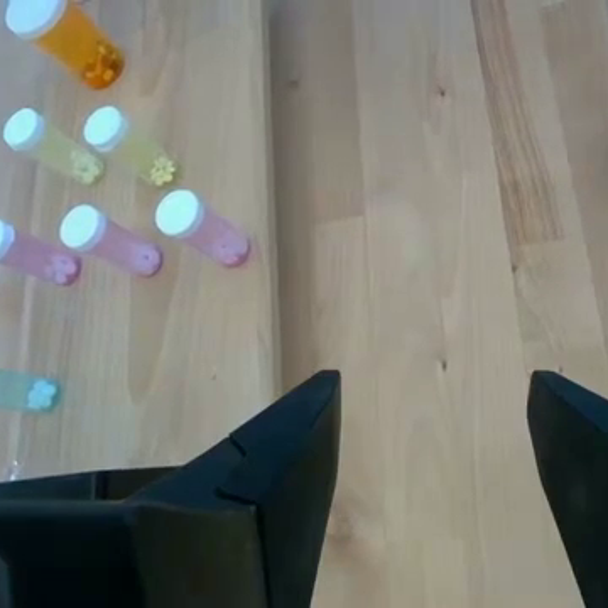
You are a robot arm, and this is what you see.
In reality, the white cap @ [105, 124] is 2.7 centimeters wide.
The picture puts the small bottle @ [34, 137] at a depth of 34.6 centimeters.
